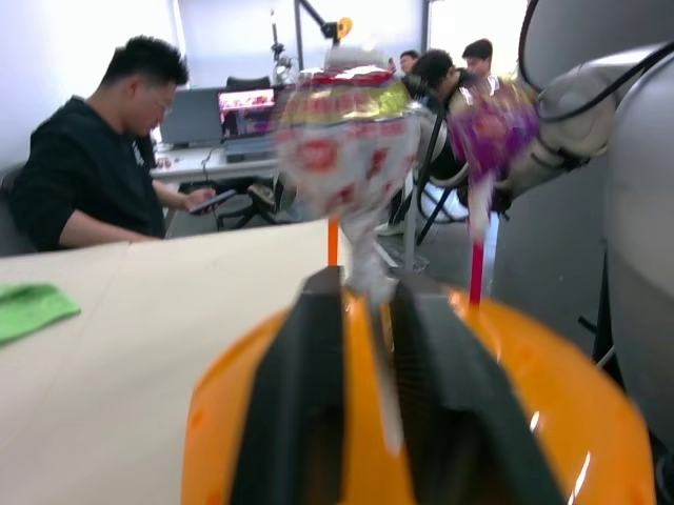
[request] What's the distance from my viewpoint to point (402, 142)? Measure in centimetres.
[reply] ~11.1 centimetres
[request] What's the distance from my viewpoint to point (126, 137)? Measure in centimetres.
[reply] ~104.3 centimetres
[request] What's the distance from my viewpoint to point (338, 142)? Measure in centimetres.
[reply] ~10.6 centimetres
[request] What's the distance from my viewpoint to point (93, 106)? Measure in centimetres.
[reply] ~99.4 centimetres
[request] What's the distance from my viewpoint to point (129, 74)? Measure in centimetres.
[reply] ~98.8 centimetres
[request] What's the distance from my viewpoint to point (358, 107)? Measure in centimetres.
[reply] ~10.9 centimetres
